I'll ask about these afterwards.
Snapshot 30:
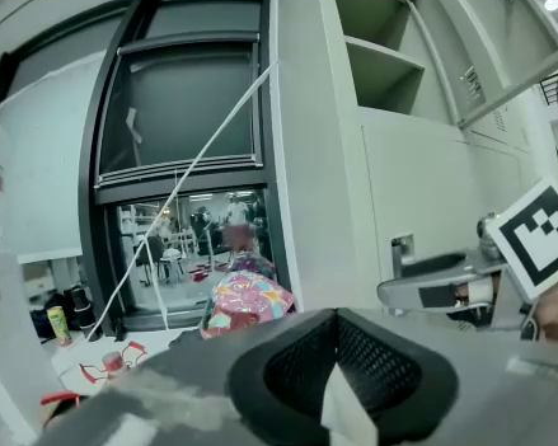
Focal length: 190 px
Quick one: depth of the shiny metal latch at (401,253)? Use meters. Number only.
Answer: 0.206
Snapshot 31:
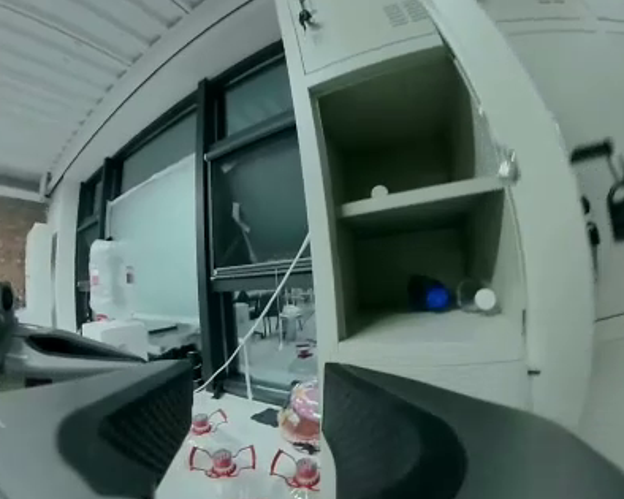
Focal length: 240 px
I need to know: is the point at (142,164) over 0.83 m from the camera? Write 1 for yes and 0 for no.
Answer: 1
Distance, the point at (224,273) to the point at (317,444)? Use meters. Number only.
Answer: 0.948
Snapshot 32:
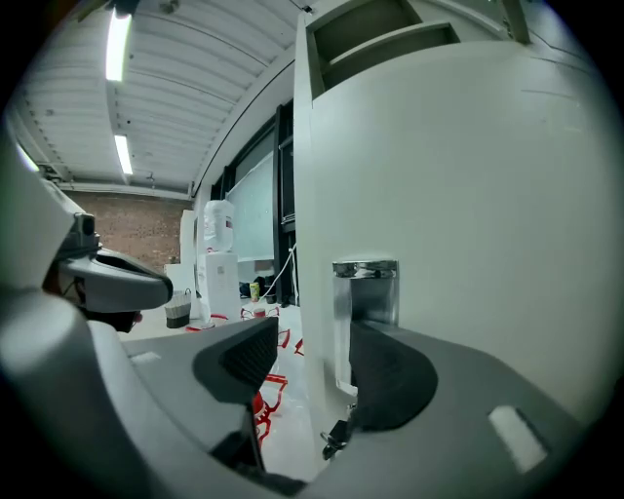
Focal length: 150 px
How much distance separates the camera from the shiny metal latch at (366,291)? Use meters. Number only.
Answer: 0.094
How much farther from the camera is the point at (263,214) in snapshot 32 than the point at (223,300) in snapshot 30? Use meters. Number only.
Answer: 0.960
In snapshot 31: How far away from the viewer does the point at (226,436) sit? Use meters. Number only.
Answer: 0.818
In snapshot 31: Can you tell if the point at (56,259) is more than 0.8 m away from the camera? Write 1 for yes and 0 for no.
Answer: 1
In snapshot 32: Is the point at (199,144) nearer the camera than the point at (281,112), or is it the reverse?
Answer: point at (281,112)
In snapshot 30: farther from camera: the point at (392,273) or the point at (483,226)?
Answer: point at (392,273)
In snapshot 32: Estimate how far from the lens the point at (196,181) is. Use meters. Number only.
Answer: 2.850
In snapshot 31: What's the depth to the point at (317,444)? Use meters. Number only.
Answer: 0.730
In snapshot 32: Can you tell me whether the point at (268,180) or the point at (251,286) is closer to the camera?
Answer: point at (251,286)
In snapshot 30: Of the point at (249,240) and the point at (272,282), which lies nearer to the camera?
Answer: point at (272,282)
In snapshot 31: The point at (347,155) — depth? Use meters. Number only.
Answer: 0.712
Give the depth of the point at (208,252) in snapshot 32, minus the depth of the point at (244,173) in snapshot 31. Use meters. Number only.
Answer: -0.321
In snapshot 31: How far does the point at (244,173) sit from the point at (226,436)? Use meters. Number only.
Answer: 1.405
